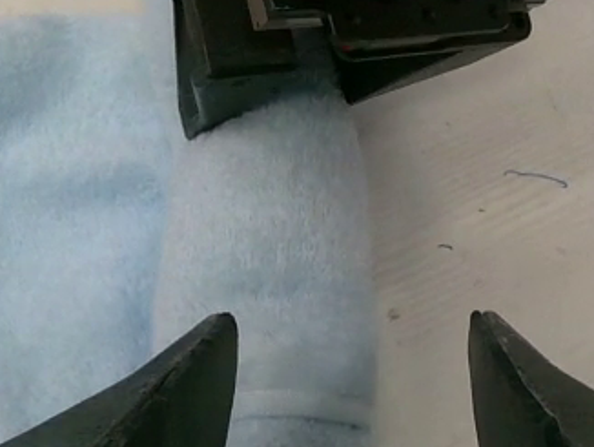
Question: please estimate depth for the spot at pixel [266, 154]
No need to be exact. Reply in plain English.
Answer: It's roughly 7 inches from the lens.

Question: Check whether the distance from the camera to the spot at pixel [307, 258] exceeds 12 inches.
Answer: No

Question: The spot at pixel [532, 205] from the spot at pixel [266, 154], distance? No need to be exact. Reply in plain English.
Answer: That's roughly 5 inches.

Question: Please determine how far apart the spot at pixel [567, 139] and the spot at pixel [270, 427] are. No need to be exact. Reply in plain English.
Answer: Looks like 6 inches.

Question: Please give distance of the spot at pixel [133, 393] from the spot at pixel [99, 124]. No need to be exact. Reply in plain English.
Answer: About 6 inches, straight-line.

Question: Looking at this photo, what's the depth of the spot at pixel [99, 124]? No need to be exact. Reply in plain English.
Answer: About 10 inches from the camera.

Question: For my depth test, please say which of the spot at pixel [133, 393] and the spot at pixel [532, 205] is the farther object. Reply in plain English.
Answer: The spot at pixel [532, 205] is the more distant one.

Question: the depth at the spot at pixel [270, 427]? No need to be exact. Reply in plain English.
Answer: I'd estimate 7 inches.

